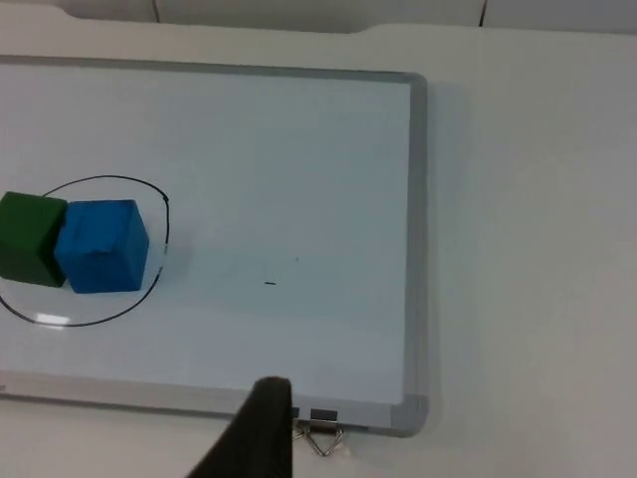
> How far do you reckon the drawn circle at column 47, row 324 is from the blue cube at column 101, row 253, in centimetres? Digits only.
7.4
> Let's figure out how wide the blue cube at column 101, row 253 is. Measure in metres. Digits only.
0.069
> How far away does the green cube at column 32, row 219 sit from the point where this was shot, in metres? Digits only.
0.442
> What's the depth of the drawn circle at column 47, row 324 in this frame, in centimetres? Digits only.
44.5
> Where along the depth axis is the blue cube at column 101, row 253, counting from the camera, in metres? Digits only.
0.421
